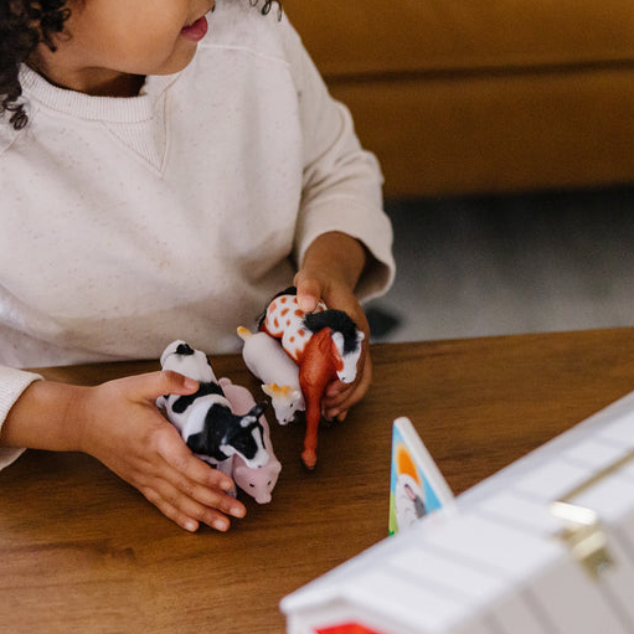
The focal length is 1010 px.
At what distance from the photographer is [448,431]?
68 cm

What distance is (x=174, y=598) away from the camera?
0.58 metres

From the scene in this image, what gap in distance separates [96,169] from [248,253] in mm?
171

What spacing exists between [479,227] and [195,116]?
97 centimetres

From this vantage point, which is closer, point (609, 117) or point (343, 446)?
point (343, 446)

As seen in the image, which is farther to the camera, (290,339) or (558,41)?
(558,41)

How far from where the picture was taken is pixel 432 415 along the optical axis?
0.70m

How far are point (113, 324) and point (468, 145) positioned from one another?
87cm

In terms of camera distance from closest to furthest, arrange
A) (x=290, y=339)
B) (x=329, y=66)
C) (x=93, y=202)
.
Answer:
(x=290, y=339) → (x=93, y=202) → (x=329, y=66)

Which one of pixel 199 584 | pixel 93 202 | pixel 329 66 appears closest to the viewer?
pixel 199 584

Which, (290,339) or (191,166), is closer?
(290,339)

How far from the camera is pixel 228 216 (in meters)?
0.90

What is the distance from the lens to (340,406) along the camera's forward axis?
0.69m

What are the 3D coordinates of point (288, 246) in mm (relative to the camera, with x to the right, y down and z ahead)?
(-27, -66, 951)

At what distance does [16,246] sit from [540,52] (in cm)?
95

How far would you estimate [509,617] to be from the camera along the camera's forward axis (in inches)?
12.7

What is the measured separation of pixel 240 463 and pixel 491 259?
1141 mm

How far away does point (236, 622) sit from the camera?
0.56 metres

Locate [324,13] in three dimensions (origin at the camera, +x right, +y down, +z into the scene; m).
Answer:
(0.01, -0.42, 1.40)

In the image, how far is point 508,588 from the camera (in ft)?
1.07

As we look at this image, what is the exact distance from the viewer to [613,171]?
1.67 meters

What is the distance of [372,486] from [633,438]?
26 cm

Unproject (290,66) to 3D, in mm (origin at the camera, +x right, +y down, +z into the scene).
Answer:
(-23, -220, 898)
